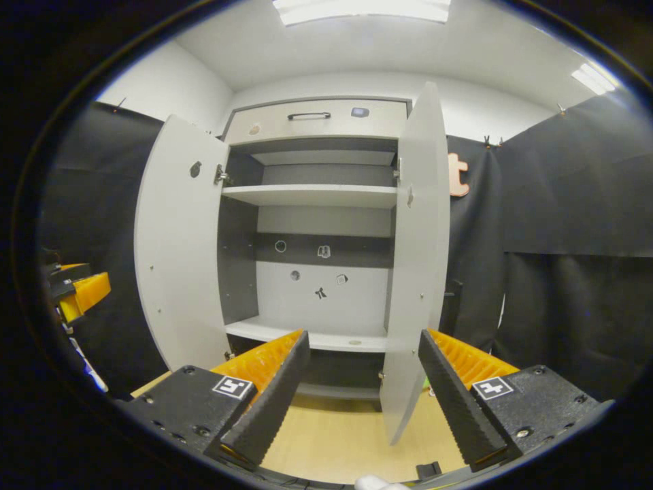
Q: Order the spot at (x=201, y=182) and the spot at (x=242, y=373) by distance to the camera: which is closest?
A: the spot at (x=242, y=373)
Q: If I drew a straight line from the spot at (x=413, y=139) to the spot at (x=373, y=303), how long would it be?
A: 0.678 metres
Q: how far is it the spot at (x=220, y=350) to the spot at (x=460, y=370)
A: 0.694 metres
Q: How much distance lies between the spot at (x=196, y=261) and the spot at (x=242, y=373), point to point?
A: 0.512 metres
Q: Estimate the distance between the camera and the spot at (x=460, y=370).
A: 0.079 metres
